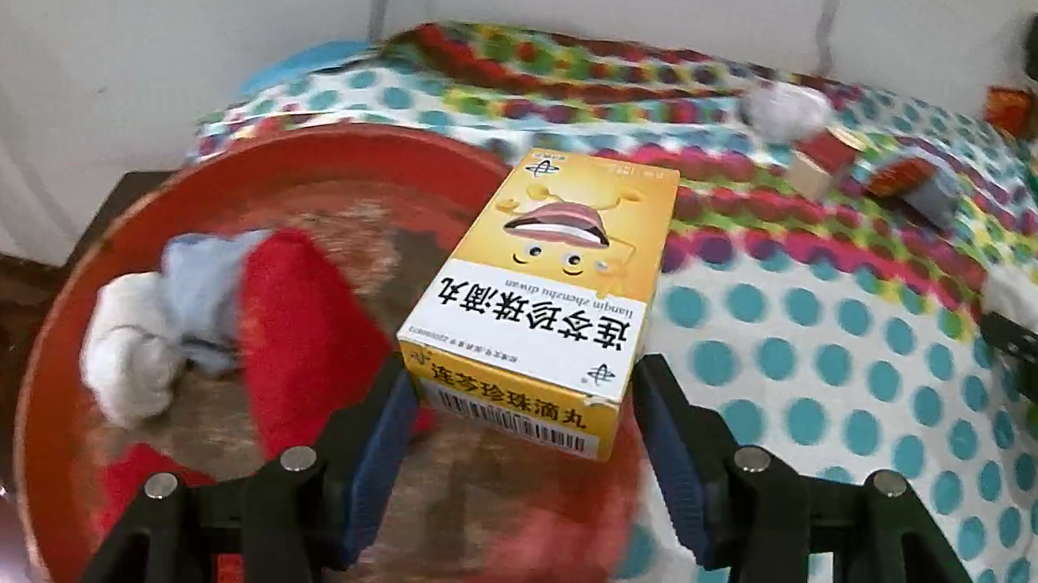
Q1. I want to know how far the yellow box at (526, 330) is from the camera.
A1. approximately 10.2cm

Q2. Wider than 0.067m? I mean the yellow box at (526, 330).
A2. no

